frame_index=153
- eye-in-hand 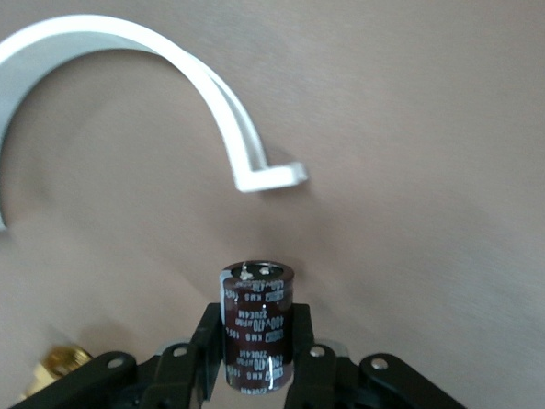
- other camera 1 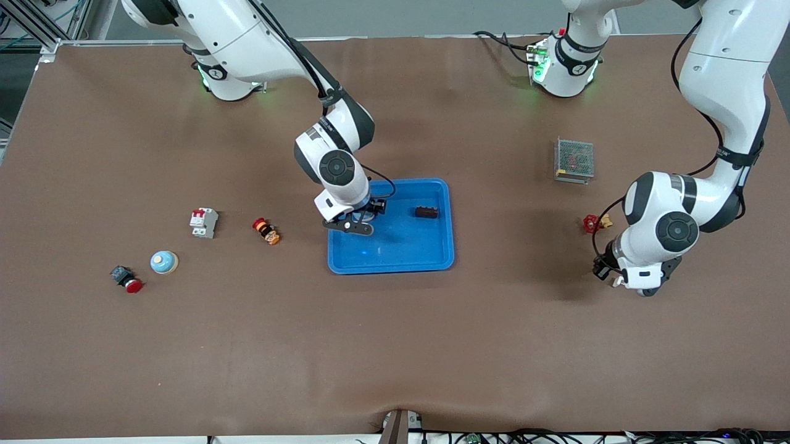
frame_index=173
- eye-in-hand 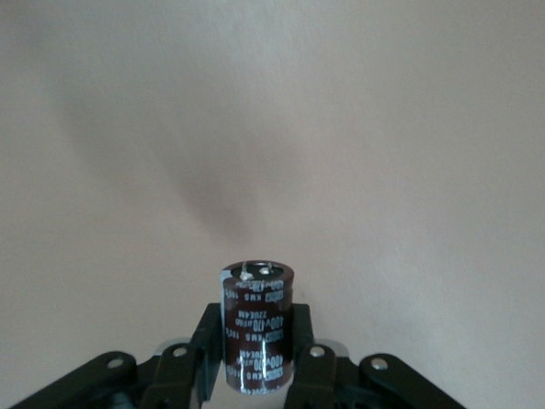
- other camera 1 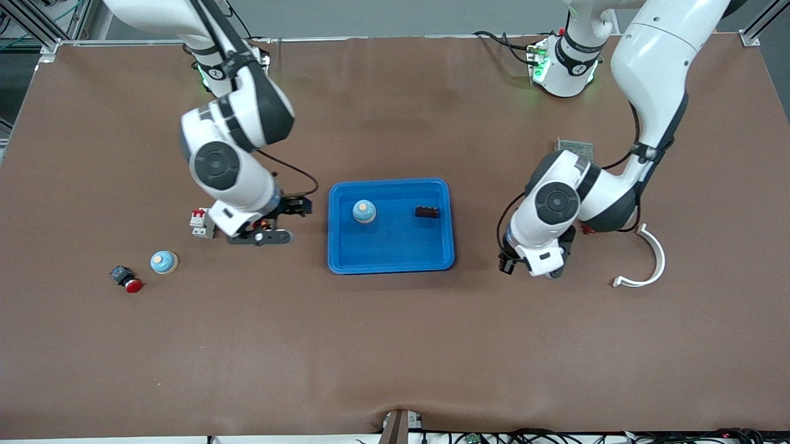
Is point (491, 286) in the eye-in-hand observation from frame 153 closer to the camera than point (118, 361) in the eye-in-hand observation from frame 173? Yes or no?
No
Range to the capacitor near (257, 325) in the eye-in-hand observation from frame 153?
134 mm
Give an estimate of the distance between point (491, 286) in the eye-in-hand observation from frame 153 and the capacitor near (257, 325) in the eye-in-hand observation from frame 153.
111 mm
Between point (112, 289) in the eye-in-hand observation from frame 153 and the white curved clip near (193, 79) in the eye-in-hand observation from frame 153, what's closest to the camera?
The white curved clip near (193, 79) in the eye-in-hand observation from frame 153
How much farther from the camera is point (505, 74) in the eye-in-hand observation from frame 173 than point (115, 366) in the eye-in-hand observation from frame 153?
111 mm
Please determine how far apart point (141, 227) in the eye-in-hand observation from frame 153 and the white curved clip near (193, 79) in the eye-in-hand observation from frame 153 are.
83 mm
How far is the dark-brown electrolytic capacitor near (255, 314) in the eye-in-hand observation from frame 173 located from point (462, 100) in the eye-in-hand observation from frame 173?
190 mm
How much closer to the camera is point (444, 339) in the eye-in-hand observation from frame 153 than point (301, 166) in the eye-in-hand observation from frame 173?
67 mm
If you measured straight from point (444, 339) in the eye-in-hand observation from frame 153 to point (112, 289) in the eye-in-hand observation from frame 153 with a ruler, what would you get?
175 mm
